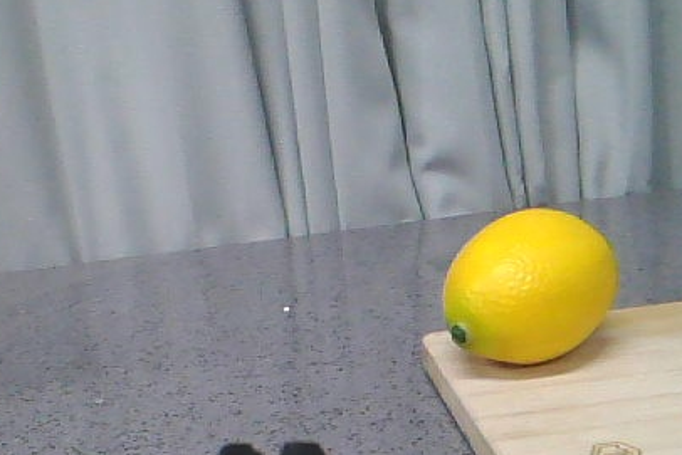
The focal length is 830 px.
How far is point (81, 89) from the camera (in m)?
0.710
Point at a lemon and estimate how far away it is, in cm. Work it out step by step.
Position in the image: (531, 284)
Edges: (444, 287), (619, 287)
Apparent size = 619 − 444 = 175 px
True size ≈ 7.7 cm
Depth = focal length × true size / apparent size = 830 × 7.7 / 175 = 36.5 cm
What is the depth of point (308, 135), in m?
0.720
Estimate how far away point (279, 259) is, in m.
0.678
